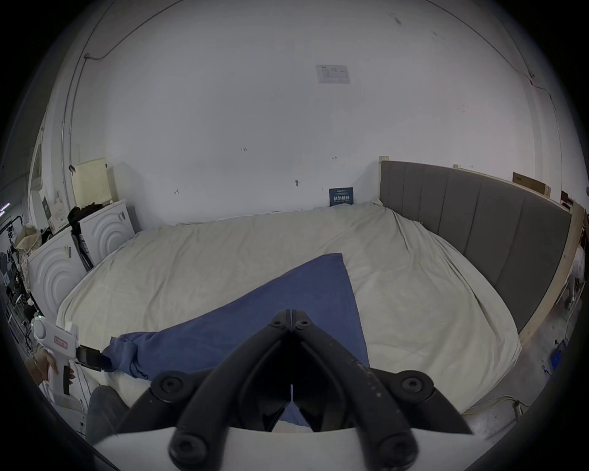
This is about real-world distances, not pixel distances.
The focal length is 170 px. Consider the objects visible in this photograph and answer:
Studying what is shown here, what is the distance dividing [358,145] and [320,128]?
0.291 metres

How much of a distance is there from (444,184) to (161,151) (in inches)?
71.28

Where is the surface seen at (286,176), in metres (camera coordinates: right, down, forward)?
(-0.058, -0.410, 1.158)

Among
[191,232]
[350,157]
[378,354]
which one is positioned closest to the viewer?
[378,354]

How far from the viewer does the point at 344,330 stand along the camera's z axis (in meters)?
0.323

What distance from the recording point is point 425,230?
0.570 m

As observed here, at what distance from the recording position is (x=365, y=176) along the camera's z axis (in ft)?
3.756

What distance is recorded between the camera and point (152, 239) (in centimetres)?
93.0

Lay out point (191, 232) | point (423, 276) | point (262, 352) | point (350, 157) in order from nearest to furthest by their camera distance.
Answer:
point (262, 352) < point (423, 276) < point (191, 232) < point (350, 157)

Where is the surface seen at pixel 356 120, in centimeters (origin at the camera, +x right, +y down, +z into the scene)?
(42.7, -80.0, 98.1)

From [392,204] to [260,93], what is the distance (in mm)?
1128

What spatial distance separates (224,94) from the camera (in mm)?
900

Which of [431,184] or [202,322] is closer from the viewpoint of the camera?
[202,322]

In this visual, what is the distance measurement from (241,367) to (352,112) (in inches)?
52.85

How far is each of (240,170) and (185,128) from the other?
587 millimetres

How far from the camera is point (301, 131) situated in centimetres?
102.9

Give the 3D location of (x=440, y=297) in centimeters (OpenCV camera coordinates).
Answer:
(38.0, 16.0, 32.9)

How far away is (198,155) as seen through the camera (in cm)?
107.9

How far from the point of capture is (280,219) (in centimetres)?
100.9

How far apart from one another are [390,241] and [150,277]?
96.5 centimetres

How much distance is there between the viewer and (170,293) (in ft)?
1.501

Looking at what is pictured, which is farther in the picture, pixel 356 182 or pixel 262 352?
pixel 356 182
